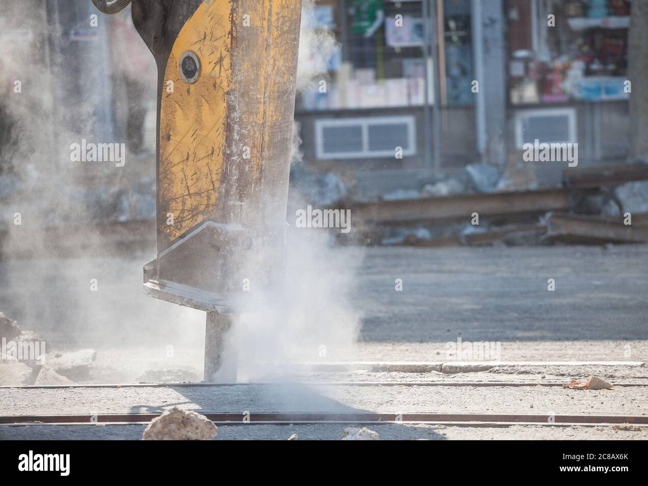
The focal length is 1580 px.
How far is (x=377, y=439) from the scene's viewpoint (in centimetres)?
615

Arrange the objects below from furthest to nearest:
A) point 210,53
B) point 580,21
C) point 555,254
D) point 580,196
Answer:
1. point 580,21
2. point 580,196
3. point 555,254
4. point 210,53

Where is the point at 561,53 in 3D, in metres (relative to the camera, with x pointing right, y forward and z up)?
(4.02, 26.74, 3.21)

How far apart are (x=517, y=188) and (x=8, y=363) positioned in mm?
14484

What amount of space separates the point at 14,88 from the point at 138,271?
391cm

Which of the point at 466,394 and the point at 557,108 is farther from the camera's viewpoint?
the point at 557,108

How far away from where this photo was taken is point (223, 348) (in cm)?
848

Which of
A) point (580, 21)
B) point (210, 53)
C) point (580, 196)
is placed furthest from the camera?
point (580, 21)

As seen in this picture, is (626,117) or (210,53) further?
(626,117)

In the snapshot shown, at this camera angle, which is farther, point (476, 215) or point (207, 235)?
point (476, 215)

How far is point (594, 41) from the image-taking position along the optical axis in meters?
26.6

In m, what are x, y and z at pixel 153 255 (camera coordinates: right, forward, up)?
(-2.07, 19.23, -0.16)

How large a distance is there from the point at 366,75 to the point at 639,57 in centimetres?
472

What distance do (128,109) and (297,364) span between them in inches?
673

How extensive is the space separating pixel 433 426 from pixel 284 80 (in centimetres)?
192

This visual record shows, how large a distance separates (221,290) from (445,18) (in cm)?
1974

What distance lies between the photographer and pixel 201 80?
759 cm

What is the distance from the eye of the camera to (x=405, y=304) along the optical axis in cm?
1431

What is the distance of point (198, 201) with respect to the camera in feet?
25.5

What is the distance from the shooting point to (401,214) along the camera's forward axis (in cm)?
2172

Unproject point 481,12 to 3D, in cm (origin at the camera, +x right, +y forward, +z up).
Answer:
(264, 2650, 386)

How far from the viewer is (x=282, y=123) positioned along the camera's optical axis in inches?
309

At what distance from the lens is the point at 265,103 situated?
7.60m
